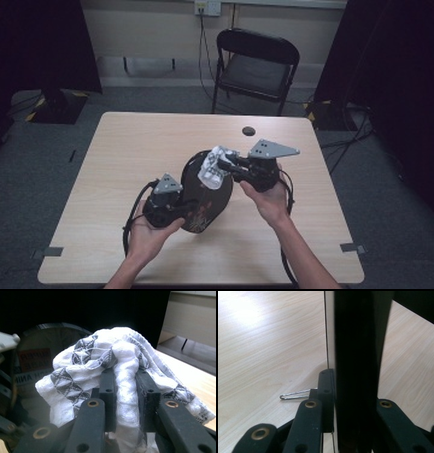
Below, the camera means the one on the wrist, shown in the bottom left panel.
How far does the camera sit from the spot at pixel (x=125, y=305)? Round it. around 0.99 metres
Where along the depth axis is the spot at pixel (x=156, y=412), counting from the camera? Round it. around 0.07 metres
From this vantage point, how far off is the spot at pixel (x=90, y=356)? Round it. around 0.10 metres
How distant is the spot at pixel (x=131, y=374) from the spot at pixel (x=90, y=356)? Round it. around 0.03 metres
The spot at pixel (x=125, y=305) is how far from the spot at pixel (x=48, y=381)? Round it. around 1.02 metres
